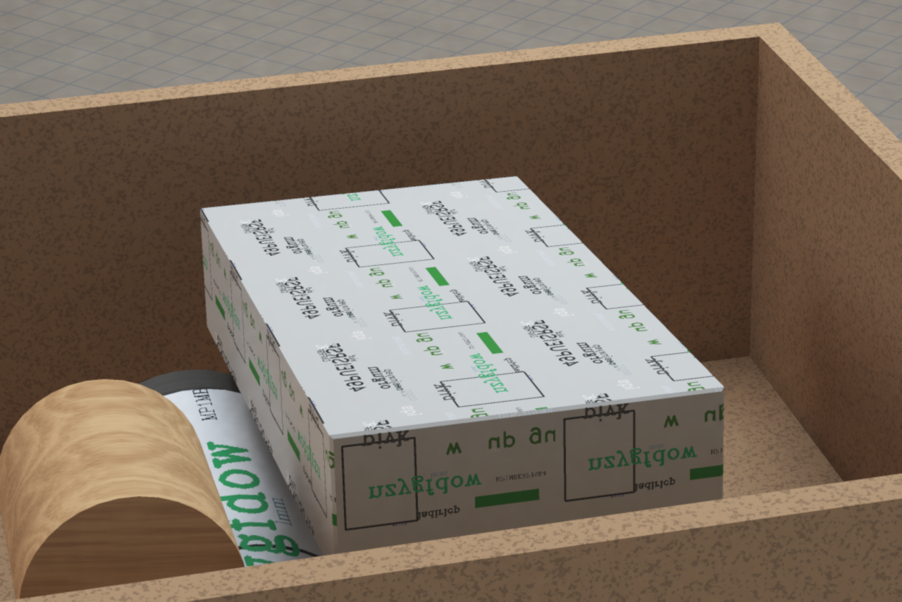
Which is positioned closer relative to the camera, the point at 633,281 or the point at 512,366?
the point at 512,366

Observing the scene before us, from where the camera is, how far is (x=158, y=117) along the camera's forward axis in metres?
0.83

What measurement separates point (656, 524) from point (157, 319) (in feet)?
1.00

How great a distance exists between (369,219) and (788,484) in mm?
163

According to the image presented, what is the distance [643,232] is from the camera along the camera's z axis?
0.89 meters

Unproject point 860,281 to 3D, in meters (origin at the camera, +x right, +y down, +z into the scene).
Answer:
(0.123, -0.006, 0.808)

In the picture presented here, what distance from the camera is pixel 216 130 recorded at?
841 millimetres

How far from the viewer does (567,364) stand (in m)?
0.67

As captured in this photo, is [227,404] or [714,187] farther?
[714,187]

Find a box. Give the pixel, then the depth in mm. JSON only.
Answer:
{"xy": [452, 365], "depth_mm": 674}

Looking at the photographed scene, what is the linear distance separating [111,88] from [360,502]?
106.60 inches

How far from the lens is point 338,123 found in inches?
33.44

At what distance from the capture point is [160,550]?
0.61 meters

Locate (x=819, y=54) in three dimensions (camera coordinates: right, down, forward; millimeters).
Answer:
(462, -309, 3353)

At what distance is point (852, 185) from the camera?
2.639 ft

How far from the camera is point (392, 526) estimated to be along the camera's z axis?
0.64 metres

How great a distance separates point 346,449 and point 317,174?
0.23 m
